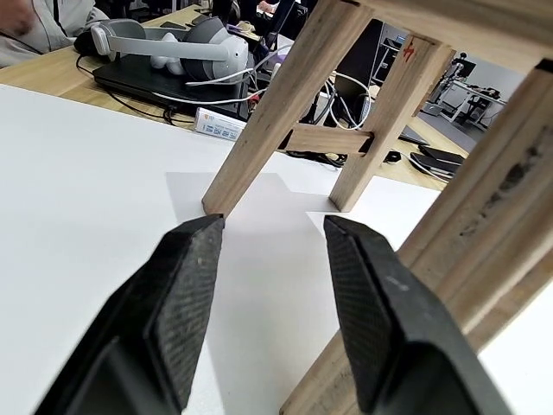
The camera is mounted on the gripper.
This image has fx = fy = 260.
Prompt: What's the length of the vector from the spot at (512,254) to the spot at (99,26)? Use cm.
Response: 69.8

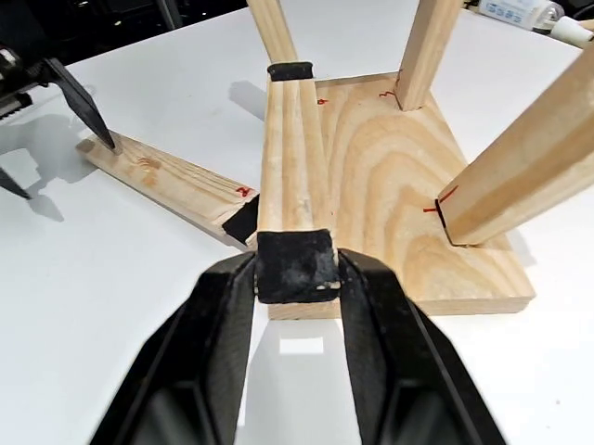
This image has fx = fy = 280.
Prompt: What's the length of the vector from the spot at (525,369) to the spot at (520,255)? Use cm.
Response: 7.0

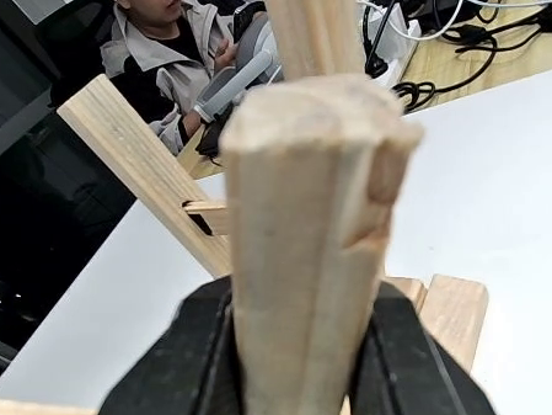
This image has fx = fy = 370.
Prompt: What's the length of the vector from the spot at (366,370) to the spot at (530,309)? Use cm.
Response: 22.1

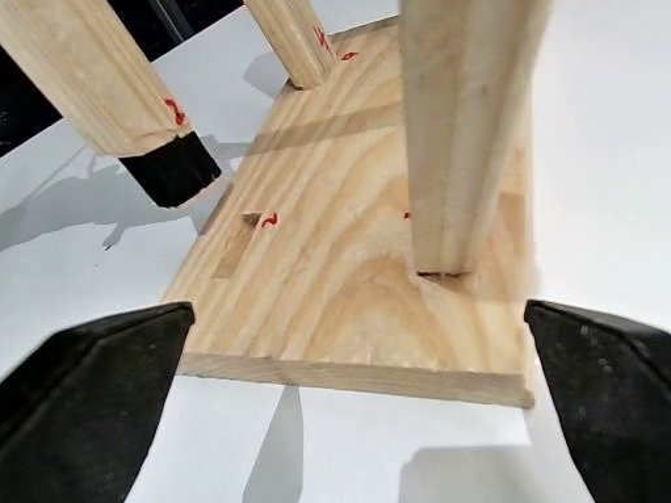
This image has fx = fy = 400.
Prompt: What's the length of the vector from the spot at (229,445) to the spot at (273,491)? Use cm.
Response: 2.6

